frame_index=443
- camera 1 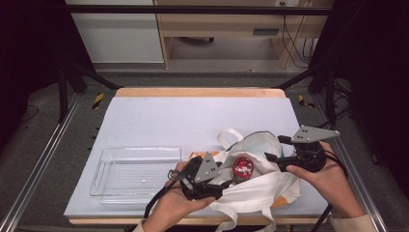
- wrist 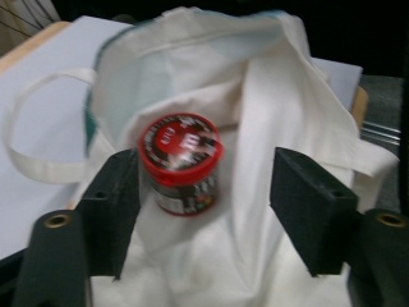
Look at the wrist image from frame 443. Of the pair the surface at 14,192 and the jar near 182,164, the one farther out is the surface at 14,192.
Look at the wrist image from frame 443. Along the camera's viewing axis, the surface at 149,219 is 10.0 in out.
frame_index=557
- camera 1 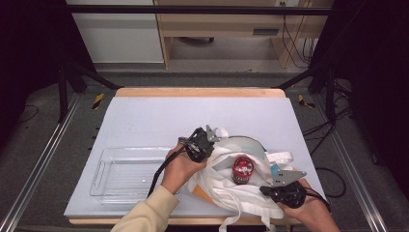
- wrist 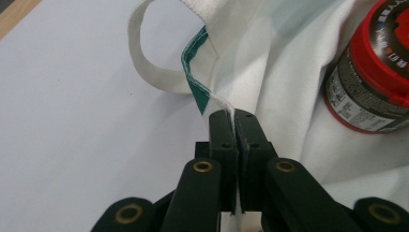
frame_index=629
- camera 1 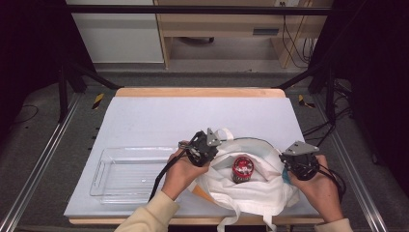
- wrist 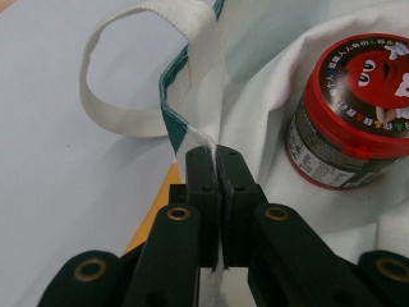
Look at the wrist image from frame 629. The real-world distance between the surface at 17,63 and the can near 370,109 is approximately 11.9 in.
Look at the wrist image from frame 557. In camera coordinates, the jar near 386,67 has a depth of 4.5 in.
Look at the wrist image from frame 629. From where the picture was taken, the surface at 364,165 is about 5.9 in away.
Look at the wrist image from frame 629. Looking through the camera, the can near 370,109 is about 5.2 in away.
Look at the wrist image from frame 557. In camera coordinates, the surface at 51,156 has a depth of 8.5 in.
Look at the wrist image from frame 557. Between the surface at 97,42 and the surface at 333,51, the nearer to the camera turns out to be the surface at 333,51.
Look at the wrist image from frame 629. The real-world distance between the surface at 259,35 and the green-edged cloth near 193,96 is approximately 4.9 in.
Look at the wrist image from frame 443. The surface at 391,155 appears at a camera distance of 9.4 in.
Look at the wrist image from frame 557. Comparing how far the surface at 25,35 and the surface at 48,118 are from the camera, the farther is the surface at 25,35.
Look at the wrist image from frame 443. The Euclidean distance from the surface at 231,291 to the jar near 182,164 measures 3.8 in.
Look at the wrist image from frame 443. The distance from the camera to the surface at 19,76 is 16.0 in.
